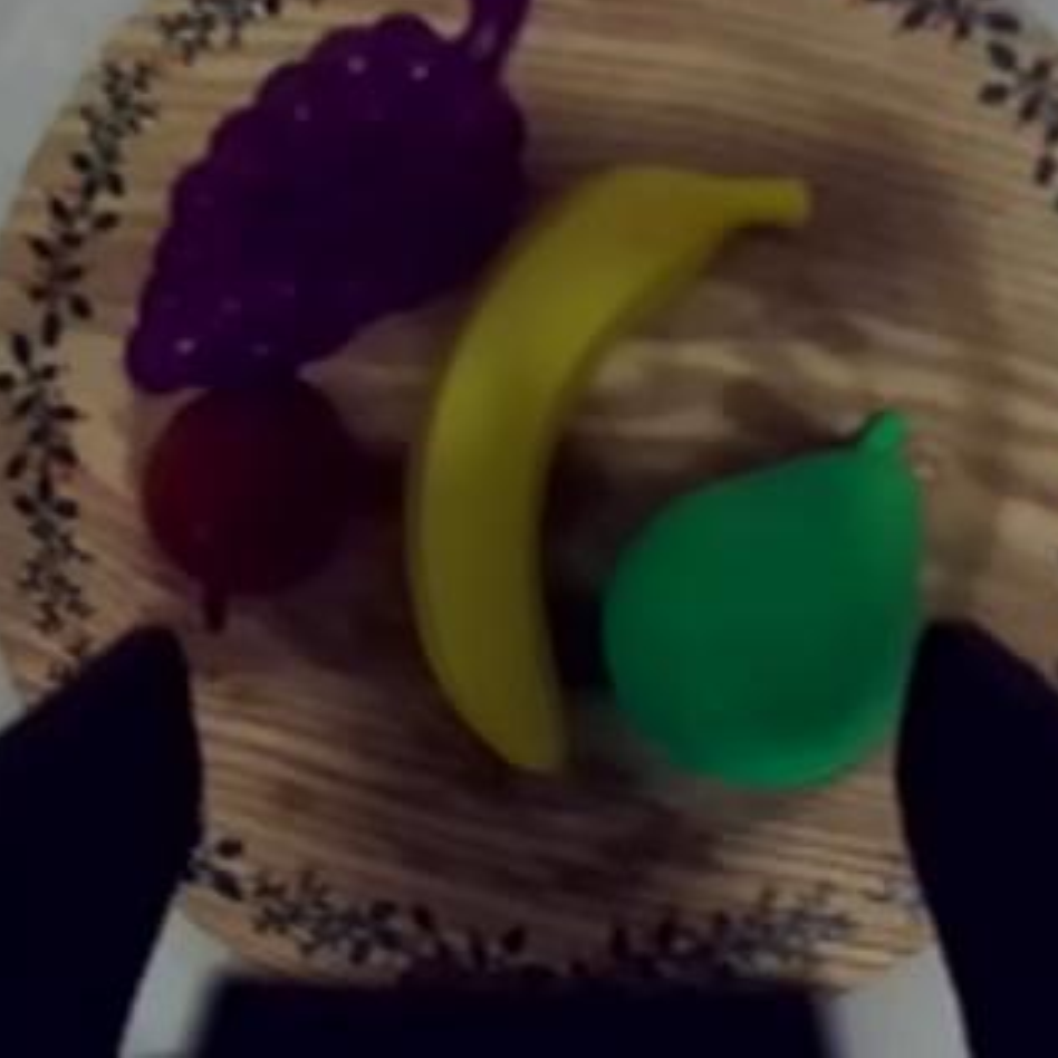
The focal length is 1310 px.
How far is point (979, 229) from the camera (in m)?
0.297
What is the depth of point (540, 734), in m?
0.285
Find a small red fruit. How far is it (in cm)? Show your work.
Location: (246, 487)
Edges: (197, 397), (306, 578)
Size in pixels = sqrt((306 - 197)^2 + (578 - 397)^2) = 211 px
Actual size ≈ 4.8 cm
Distance = focal length * actual size / size in pixels = 1310 * 4.8 / 211 = 29.8 cm
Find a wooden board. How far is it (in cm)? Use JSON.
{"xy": [1016, 165], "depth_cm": 29.5}
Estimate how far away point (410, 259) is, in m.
0.273
